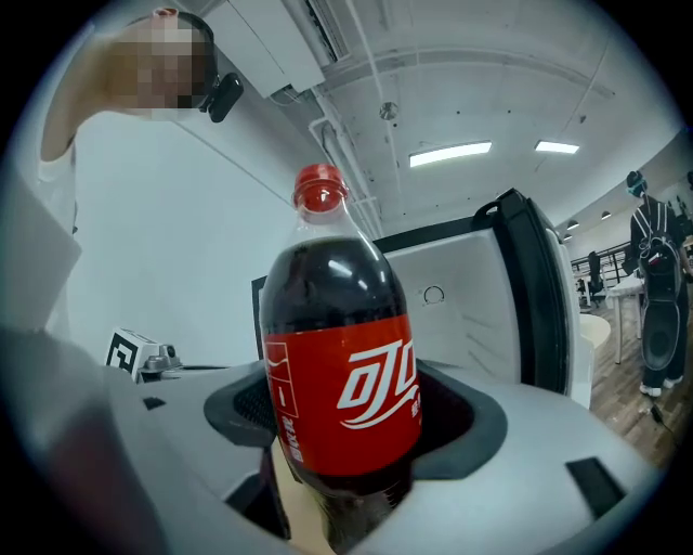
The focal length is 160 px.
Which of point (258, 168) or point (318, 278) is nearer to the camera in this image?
point (318, 278)

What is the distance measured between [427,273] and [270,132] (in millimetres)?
1890

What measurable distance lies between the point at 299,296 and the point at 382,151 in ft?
10.661

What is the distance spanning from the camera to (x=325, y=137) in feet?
4.450

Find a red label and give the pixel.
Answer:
(349, 396)

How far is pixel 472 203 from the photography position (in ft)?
13.249

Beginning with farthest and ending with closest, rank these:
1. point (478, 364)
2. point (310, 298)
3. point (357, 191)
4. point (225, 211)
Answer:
1. point (357, 191)
2. point (225, 211)
3. point (478, 364)
4. point (310, 298)

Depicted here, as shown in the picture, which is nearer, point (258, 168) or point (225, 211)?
point (225, 211)

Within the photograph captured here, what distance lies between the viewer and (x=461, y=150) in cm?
156.1

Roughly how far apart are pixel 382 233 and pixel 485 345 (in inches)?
151.08

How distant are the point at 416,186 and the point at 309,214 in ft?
13.876

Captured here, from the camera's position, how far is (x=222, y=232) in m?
0.710

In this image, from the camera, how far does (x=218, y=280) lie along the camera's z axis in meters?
0.654

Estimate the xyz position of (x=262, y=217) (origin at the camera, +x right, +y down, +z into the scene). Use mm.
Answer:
(-590, -409, 1016)

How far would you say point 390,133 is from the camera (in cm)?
150.0

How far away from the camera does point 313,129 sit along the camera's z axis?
119.9 centimetres

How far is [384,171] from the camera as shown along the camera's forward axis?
2.881 metres

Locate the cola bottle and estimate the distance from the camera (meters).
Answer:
(342,368), 0.051 meters

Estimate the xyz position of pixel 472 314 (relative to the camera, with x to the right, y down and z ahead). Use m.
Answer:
(0.220, 0.068, 0.245)
